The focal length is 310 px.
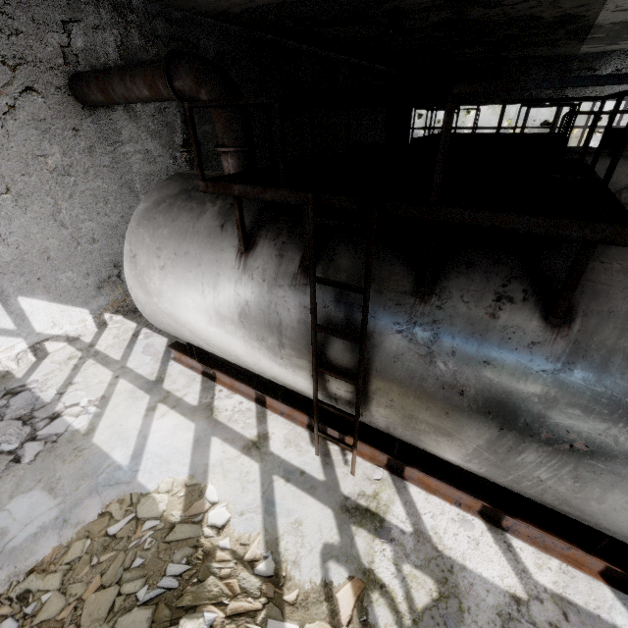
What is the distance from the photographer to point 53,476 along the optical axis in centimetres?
480

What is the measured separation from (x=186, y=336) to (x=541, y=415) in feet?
17.1

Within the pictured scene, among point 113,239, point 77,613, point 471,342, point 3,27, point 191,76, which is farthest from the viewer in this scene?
point 113,239

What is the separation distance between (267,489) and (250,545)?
0.72 metres

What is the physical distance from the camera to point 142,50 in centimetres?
739

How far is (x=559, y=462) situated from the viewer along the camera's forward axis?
9.18ft

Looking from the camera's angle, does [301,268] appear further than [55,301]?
No

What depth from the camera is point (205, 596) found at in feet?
10.5

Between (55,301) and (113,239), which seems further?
(113,239)

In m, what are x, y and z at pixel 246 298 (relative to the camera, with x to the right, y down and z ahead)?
(-0.91, -0.21, 4.25)

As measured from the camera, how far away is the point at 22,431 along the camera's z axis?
546cm

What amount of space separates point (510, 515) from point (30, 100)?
10.5 meters

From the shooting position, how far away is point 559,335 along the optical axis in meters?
2.64

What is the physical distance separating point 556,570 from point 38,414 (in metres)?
8.31

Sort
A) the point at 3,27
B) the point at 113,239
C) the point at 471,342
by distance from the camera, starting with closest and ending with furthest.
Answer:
the point at 471,342
the point at 3,27
the point at 113,239

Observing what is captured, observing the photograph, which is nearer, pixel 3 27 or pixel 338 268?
pixel 338 268

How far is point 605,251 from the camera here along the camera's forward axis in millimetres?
2730

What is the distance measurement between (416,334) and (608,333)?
1.48 metres

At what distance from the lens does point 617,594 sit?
350cm

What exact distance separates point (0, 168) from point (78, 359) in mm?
4022

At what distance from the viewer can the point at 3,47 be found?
5551mm

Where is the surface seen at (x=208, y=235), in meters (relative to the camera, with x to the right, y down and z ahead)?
(-1.56, -1.16, 4.63)

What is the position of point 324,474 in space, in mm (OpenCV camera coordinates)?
(156, 2423, 4742)
